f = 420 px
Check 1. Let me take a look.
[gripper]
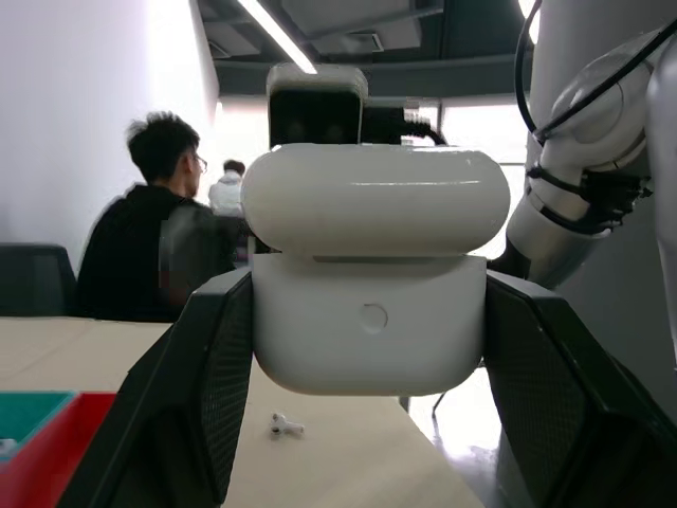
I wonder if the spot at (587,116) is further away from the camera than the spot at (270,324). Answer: yep
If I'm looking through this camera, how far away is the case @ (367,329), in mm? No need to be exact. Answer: The range from the camera to the case @ (367,329) is 87 millimetres.
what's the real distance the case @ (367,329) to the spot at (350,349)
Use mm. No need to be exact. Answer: The segment joining the case @ (367,329) and the spot at (350,349) has a length of 5 millimetres.
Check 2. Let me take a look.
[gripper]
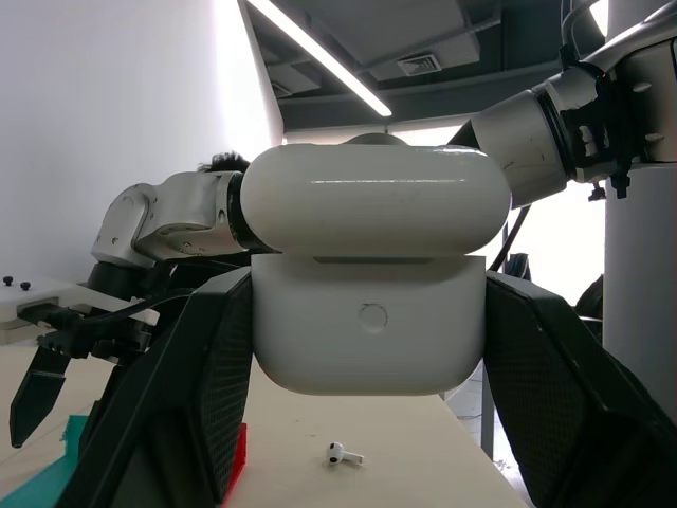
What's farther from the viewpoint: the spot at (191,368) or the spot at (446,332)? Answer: Seen from the camera, of the spot at (191,368) and the spot at (446,332) the further one is the spot at (446,332).
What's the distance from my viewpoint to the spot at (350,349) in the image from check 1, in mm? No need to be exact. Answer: The distance between the lens and the spot at (350,349) in the image from check 1 is 87 millimetres.
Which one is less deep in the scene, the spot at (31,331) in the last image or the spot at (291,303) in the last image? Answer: Of the spot at (31,331) in the last image and the spot at (291,303) in the last image, the one in front from the camera's view is the spot at (291,303) in the last image.
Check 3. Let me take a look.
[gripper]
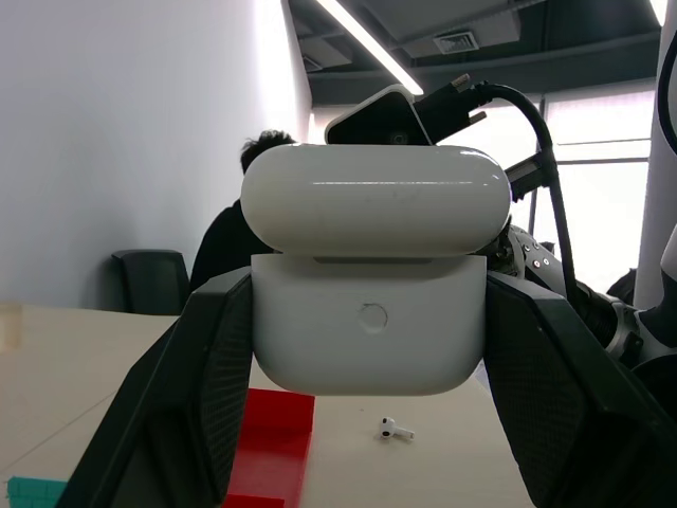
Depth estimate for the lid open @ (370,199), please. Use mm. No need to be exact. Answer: Measured from the camera, the lid open @ (370,199) is 75 millimetres away.
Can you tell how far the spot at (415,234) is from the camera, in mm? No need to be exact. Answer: The camera sees the spot at (415,234) at a depth of 77 millimetres.
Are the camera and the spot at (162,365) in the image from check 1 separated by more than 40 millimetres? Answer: yep
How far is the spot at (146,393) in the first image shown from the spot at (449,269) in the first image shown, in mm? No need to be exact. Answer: The real-world distance between the spot at (146,393) in the first image shown and the spot at (449,269) in the first image shown is approximately 60 millimetres.
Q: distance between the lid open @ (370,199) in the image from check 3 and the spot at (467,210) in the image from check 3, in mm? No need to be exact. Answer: The spot at (467,210) in the image from check 3 lies at a distance from the lid open @ (370,199) in the image from check 3 of about 17 millimetres.
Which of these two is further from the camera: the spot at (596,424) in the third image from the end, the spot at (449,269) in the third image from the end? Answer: Of the spot at (596,424) in the third image from the end and the spot at (449,269) in the third image from the end, the more distant from the viewpoint is the spot at (449,269) in the third image from the end.
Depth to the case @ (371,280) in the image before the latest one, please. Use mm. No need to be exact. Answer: The distance from the camera to the case @ (371,280) in the image before the latest one is 86 millimetres.
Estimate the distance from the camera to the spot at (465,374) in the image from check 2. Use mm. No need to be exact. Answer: Relative to the camera, the spot at (465,374) in the image from check 2 sits at a depth of 86 millimetres.
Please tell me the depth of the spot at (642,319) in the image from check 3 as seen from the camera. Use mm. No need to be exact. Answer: Measured from the camera, the spot at (642,319) in the image from check 3 is 294 millimetres away.
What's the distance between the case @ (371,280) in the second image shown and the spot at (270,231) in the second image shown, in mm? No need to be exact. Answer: From the case @ (371,280) in the second image shown to the spot at (270,231) in the second image shown it is 23 millimetres.
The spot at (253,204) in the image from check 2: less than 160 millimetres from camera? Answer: yep
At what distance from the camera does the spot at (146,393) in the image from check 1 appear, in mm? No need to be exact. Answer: Looking through the camera, the spot at (146,393) in the image from check 1 is about 61 millimetres away.
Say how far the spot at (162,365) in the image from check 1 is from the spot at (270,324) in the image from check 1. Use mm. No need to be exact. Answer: The spot at (162,365) in the image from check 1 and the spot at (270,324) in the image from check 1 sit about 28 millimetres from each other.
